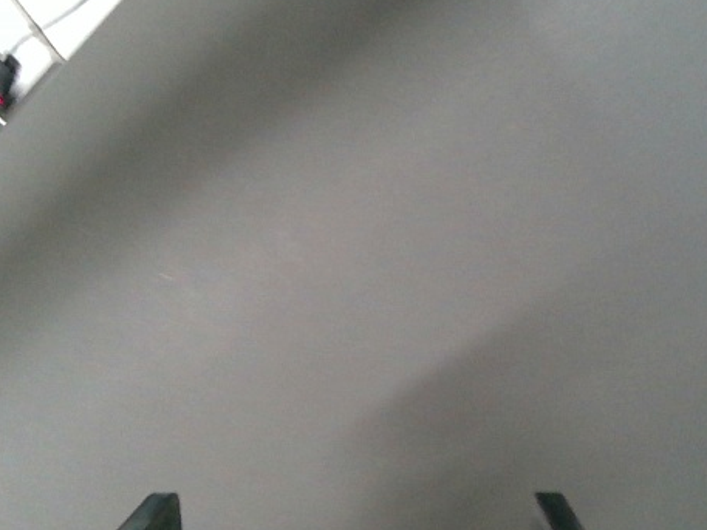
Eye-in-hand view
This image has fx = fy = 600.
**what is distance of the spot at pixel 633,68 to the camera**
I'd estimate 0.519 meters.

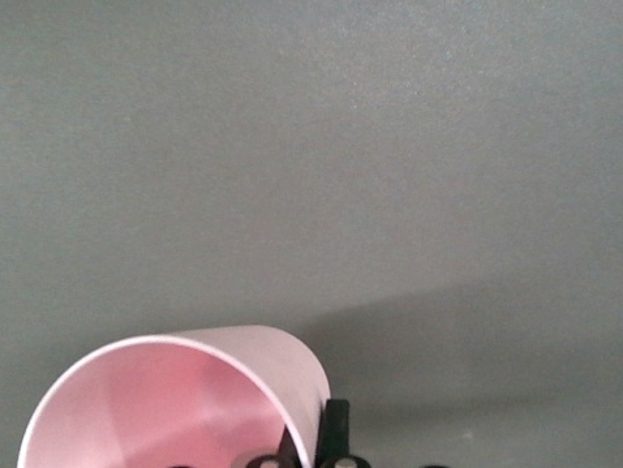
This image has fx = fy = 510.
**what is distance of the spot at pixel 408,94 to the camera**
I'd estimate 0.230 meters.

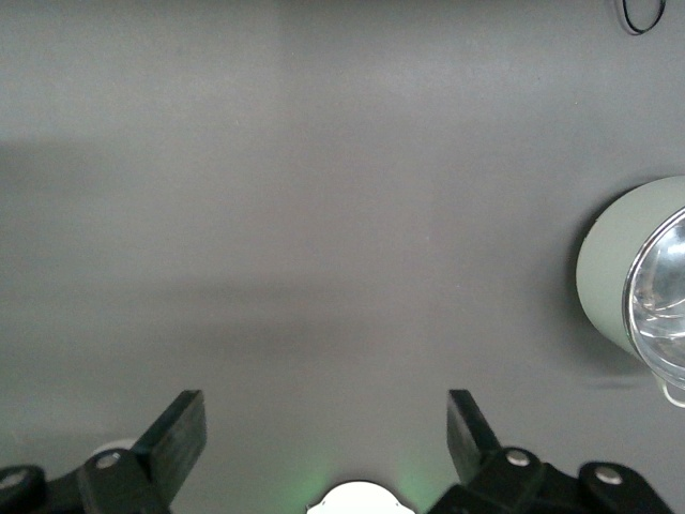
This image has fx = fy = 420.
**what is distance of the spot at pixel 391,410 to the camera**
I'd estimate 0.663 meters.

